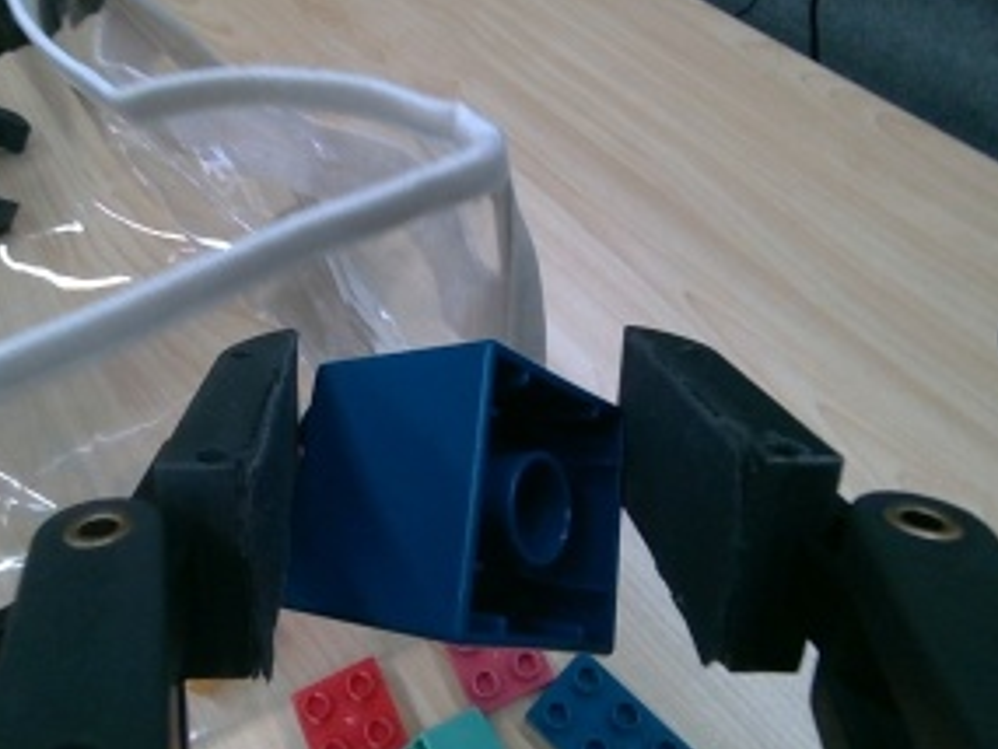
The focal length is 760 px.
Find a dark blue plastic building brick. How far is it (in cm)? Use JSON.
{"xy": [460, 477], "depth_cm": 8.5}
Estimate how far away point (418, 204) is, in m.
0.132
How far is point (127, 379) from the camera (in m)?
0.358
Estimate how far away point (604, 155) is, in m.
0.413
